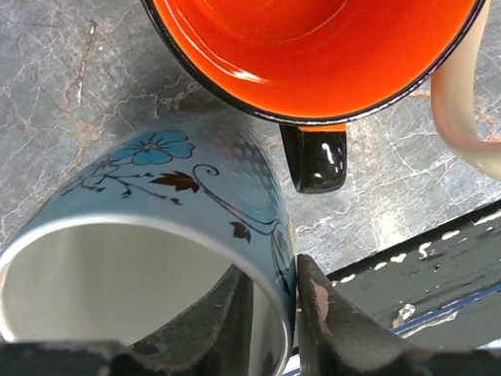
From the camera's view, which of the two is not the leftmost: the light blue floral mug seen at [169, 212] or the orange mug seen at [311, 46]? The orange mug.
Suppose a light puff of air blows the light blue floral mug seen at [169, 212] slightly toward the camera's left. Do the light blue floral mug seen at [169, 212] and the orange mug seen at [311, 46] end up further apart or closer together? Further apart.
Suppose a laser rangefinder on the camera measures both. Which reflection returns sooner, the orange mug seen at [311, 46] or the light blue floral mug seen at [169, 212]? The light blue floral mug.
If a fog effect that thickens with distance were added to this image, which of the light blue floral mug seen at [169, 212] or the orange mug seen at [311, 46] would look more washed out? The orange mug.
